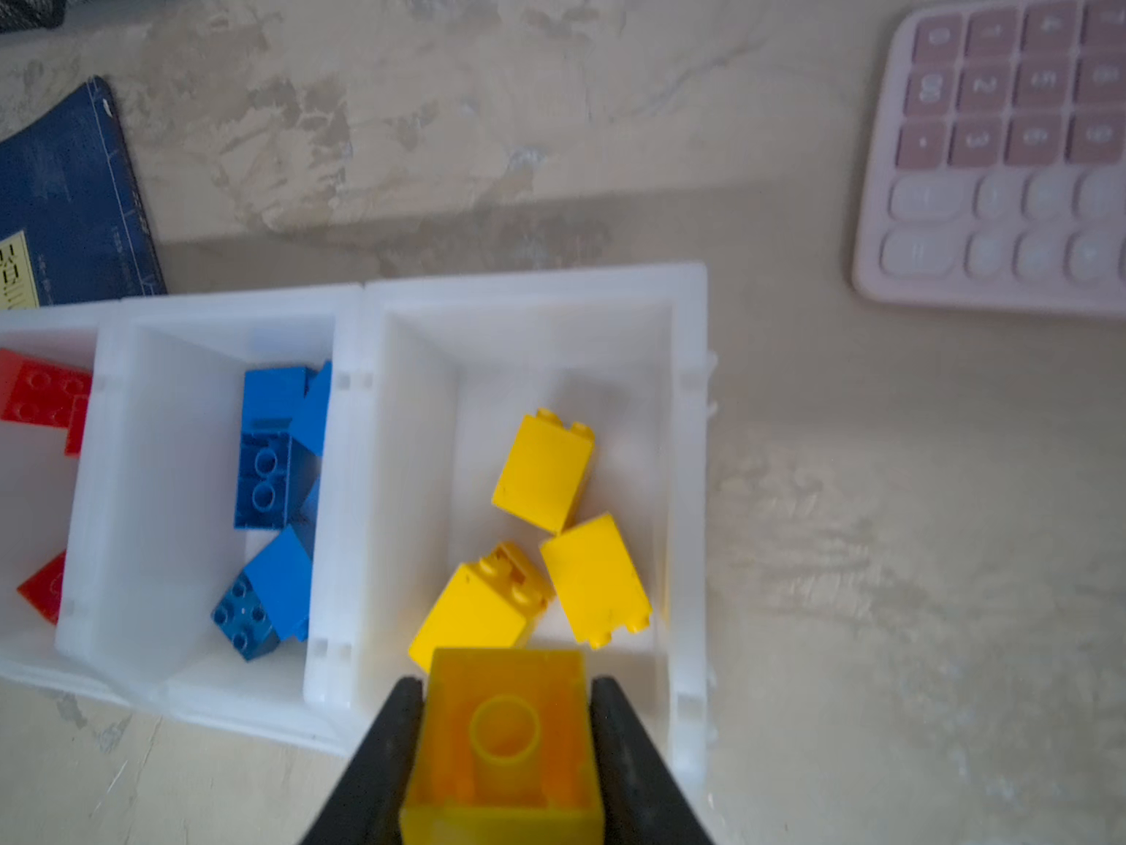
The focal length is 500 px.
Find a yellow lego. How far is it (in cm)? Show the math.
Position in the image: (502, 805)
Edge pixels: (413, 762), (595, 762)
Size in pixels = 595 − 413 = 182 px
Real size ≈ 2.6 cm
Depth = focal length × real size ÷ size in pixels = 500 × 2.6 ÷ 182 = 7.1 cm
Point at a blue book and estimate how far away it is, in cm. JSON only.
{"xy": [44, 196], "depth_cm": 34.5}
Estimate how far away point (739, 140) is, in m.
0.23
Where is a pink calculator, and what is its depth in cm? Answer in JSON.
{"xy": [1037, 199], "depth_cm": 18.1}
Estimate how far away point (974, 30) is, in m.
0.20
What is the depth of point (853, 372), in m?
0.21
